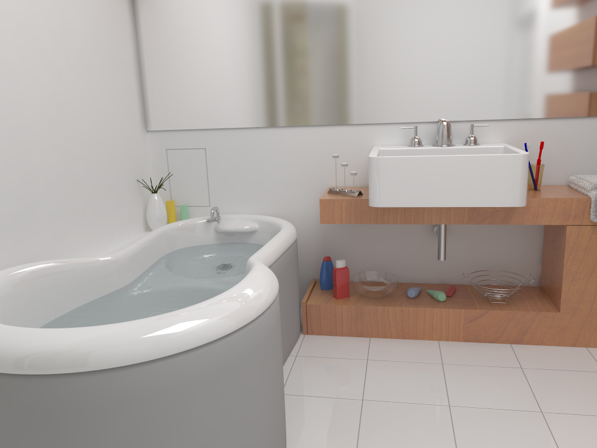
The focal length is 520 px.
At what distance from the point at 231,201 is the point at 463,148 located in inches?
50.4

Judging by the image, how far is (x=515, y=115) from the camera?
256 cm

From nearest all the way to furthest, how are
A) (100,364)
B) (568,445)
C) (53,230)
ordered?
(100,364) → (568,445) → (53,230)

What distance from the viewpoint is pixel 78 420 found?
47.2 inches

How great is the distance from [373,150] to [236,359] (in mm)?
1418

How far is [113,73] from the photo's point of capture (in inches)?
102

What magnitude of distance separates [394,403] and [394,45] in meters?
1.70

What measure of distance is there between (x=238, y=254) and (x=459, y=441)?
1.32 metres

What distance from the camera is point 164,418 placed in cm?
126

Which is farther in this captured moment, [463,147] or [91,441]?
[463,147]

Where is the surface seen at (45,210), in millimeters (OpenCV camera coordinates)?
(-1027, -56, 2095)

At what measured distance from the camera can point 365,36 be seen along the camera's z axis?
2603 mm

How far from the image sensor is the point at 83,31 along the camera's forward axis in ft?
7.70

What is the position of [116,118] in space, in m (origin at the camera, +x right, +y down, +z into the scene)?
(-0.92, -0.54, 2.62)

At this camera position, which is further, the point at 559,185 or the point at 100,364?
the point at 559,185

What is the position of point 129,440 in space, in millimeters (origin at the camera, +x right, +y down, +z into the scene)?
(-403, 516, 1234)

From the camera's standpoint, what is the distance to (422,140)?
2.68 meters

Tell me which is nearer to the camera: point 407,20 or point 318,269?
point 407,20

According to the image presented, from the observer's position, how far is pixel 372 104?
2.67 meters

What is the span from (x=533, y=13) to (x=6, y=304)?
8.29ft

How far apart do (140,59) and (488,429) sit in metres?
2.47

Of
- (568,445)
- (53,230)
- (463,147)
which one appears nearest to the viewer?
(568,445)

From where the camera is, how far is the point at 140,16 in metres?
2.79
